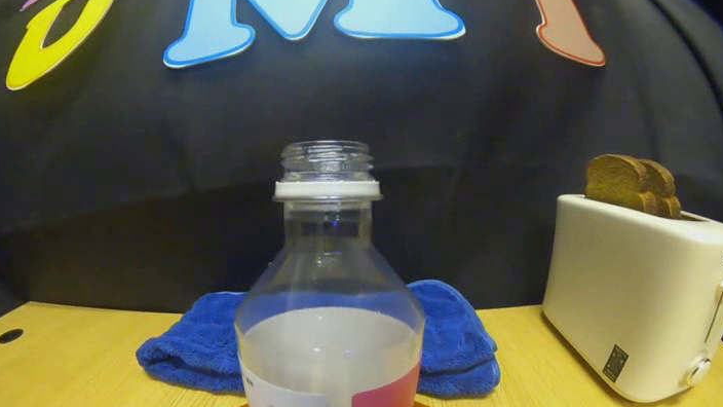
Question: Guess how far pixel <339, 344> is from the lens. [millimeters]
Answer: 72 mm

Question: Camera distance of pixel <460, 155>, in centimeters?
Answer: 34 cm

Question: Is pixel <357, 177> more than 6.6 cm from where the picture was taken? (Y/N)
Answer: Y

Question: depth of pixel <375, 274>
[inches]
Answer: 4 in

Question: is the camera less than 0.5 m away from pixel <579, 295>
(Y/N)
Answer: Y

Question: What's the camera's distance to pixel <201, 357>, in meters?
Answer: 0.21 m

